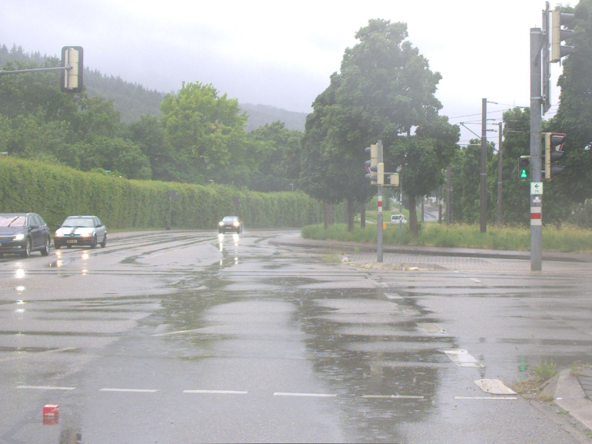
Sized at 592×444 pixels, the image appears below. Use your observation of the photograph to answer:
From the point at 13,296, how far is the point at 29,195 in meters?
42.9

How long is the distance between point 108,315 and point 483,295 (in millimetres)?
7492

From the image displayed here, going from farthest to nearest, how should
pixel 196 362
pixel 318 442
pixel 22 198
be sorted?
pixel 22 198, pixel 196 362, pixel 318 442

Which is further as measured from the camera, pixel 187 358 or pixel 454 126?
pixel 454 126

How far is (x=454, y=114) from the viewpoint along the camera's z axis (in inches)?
2179

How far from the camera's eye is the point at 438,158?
51.8 meters

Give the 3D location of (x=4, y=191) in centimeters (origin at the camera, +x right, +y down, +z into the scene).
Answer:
(-1324, -140, 5753)

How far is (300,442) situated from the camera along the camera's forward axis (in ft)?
27.0

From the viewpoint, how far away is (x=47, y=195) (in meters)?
66.9

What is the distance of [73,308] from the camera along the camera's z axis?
18576 millimetres

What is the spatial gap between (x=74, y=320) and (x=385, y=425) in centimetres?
866

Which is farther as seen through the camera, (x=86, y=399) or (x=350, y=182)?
(x=350, y=182)

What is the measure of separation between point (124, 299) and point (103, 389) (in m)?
10.1

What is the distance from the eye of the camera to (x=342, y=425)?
874cm

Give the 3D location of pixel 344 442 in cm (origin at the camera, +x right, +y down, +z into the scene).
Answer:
(31, 142, 820)

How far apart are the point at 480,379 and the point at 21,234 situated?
31.4m

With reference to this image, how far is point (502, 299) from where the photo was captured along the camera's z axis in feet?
68.2

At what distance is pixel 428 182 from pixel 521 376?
140ft

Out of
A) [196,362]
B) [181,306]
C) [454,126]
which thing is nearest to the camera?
[196,362]

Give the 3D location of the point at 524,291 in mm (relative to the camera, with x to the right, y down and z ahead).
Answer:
(4105, 1239, 22837)

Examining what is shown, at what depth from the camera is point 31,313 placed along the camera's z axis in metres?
17.7

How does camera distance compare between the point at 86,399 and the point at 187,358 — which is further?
the point at 187,358

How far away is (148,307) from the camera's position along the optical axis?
18.8m
